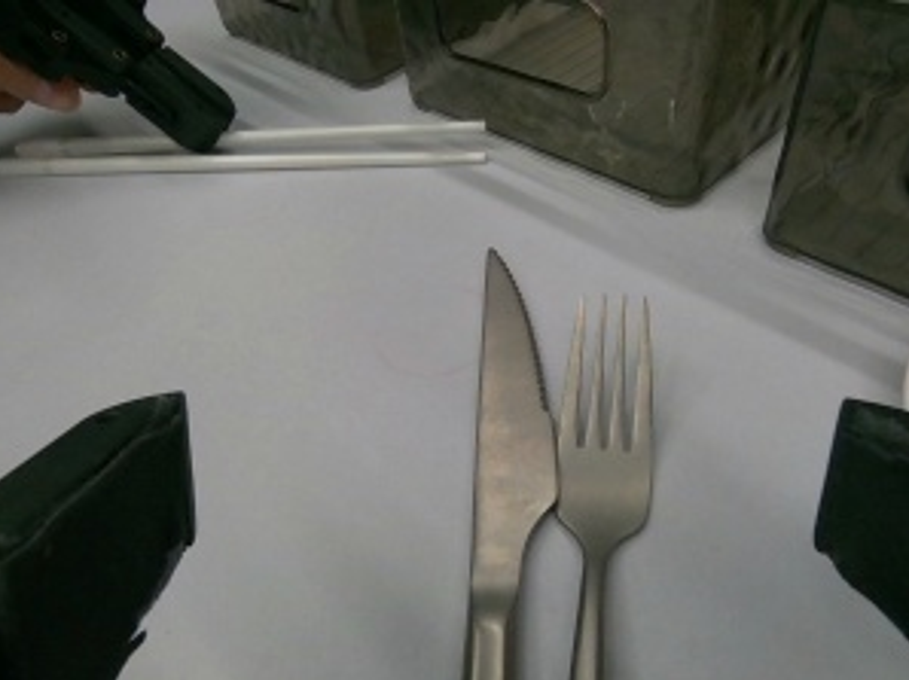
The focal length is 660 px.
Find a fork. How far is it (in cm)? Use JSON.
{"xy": [605, 455], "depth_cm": 16.7}
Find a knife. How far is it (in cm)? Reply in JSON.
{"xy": [513, 489], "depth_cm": 16.4}
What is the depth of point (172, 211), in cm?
28.0
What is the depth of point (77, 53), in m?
0.266
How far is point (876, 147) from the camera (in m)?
0.167
